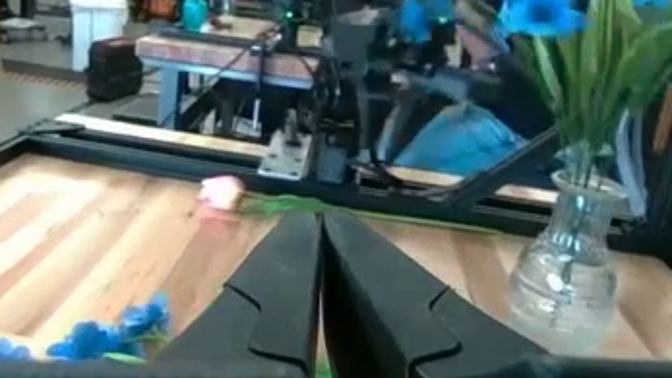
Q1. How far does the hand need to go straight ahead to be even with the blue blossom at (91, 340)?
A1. 0.185 m

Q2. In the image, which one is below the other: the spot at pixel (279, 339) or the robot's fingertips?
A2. the spot at pixel (279, 339)

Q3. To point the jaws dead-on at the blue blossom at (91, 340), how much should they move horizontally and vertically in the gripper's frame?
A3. 0.106 m to the left, 0.168 m down

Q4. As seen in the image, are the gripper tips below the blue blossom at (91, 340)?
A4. no

